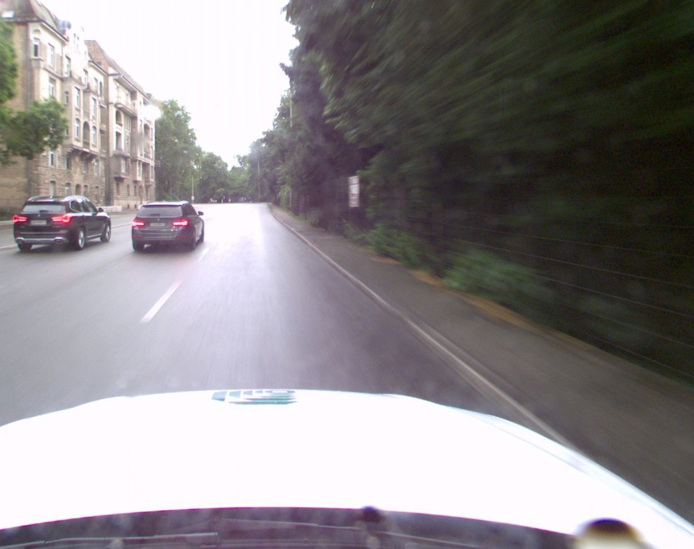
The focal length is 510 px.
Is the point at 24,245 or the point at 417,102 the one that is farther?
the point at 24,245

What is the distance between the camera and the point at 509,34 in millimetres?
4049

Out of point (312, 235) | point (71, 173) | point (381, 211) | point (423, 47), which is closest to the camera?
point (423, 47)

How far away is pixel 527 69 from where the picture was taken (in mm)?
3722

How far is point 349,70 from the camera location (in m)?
10.0

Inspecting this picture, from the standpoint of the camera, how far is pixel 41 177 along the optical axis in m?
42.0

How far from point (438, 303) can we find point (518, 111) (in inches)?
124

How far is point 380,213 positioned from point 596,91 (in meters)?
8.44

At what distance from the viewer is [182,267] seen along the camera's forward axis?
10880 mm

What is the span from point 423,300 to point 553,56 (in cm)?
387

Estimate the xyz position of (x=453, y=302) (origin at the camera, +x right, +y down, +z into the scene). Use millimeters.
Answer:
(1248, 295, 6914)

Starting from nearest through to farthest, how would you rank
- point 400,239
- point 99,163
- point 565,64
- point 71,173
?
point 565,64, point 400,239, point 71,173, point 99,163

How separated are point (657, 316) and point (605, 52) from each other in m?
2.52

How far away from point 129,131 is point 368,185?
69881 mm

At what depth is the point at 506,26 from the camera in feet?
12.7

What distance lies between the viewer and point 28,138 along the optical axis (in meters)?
30.1

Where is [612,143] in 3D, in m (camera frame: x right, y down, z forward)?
(2.10, -1.08, 4.57)

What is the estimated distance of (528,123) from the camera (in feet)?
13.4

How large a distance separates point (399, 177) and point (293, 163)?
42.9 feet

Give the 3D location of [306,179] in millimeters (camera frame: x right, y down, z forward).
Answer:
(-1606, -3575, 19280)

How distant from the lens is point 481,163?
5983 millimetres

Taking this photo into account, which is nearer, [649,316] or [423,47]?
[423,47]

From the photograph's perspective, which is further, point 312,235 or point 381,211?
point 312,235
